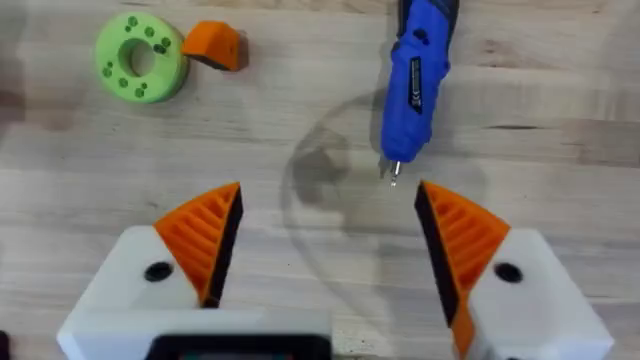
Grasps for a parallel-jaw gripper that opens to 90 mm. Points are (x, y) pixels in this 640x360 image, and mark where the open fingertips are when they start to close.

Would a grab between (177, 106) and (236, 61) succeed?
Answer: No

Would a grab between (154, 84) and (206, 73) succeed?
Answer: No

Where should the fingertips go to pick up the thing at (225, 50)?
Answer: [[178, 68], [238, 21]]

